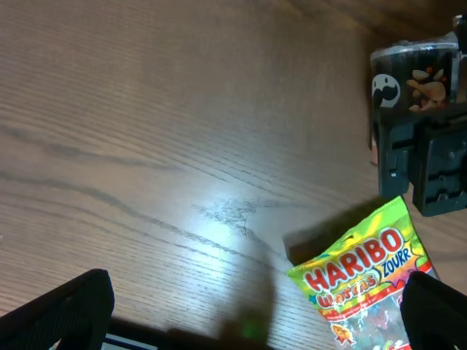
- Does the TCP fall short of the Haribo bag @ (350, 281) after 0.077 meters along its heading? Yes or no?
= yes
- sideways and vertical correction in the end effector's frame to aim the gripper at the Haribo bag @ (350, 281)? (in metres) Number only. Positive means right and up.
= [0.100, -0.169]
